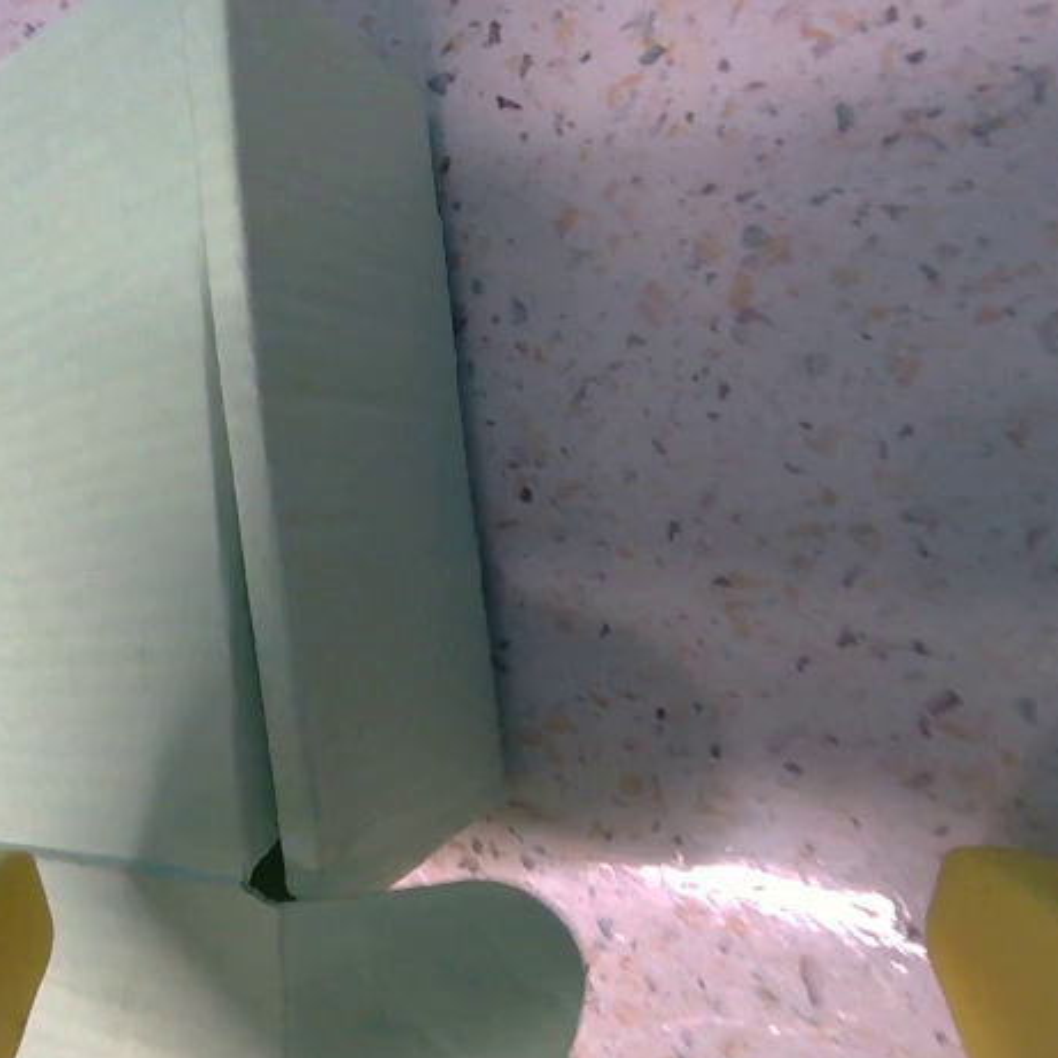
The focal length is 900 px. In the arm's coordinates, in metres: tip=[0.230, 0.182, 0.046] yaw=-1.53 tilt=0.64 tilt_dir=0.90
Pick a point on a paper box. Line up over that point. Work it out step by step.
Paper box: at (109, 561)
Where the gripper would land: (484, 893)
Gap right in the picture: about -0.043 m
Gap up in the picture: about 0.035 m
Picture right, in the arm's axes = (cos(yaw), sin(yaw)) = (cos(-1.53), sin(-1.53)) = (0.041, -0.999)
Picture up, in the arm's axes = (-sin(yaw), cos(yaw)) = (0.999, 0.041)
Move = gap right * picture right + gap up * picture up = -0.043 * (0.041, -0.999) + 0.035 * (0.999, 0.041) = (0.033, 0.044) m
New position = tip + move = (0.230, 0.182) + (0.033, 0.044) = (0.263, 0.226) m
Distance to move = sqrt(0.033^2 + 0.044^2) = 0.055 m
Lined up already (within 0.02 m)? 0.055 >= 0.02, so no
